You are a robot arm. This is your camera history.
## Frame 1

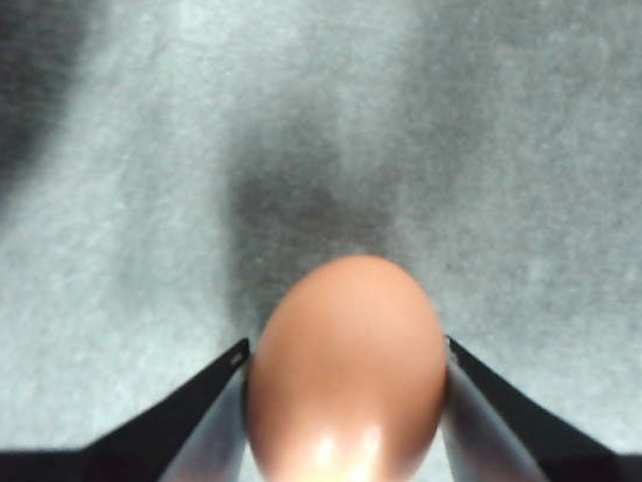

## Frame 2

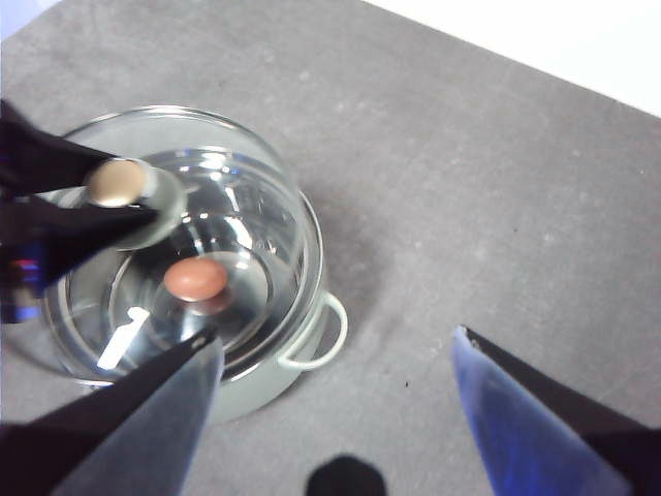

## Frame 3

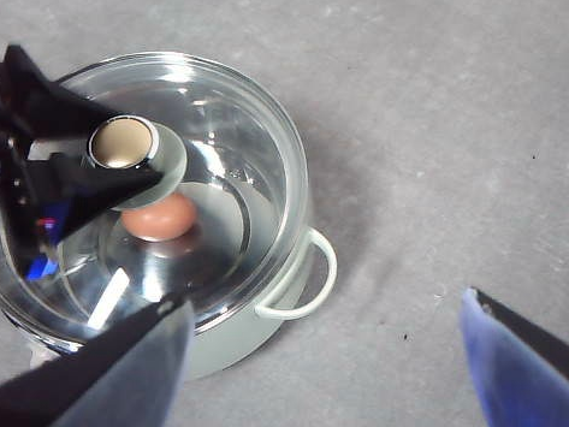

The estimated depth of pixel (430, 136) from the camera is 57 cm.
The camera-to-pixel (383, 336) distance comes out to 48 cm.
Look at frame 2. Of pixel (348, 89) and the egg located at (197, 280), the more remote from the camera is pixel (348, 89).
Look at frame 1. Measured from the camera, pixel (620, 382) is 14 cm away.
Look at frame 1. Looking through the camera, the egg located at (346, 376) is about 10 cm away.
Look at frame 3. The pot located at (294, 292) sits 43 cm from the camera.
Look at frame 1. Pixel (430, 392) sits 10 cm from the camera.
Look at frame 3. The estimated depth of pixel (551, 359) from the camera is 9 cm.
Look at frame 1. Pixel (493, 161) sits 13 cm from the camera.
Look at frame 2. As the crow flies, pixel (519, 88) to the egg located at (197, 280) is 53 cm.
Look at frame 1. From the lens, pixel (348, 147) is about 13 cm away.
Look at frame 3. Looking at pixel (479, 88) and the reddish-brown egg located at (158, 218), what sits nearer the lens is the reddish-brown egg located at (158, 218).
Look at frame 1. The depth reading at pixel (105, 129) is 14 cm.
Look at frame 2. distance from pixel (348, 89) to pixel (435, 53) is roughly 15 cm
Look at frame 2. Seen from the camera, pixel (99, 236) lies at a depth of 31 cm.
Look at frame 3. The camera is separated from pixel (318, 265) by 51 cm.
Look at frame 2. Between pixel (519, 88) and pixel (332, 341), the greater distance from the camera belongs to pixel (519, 88).
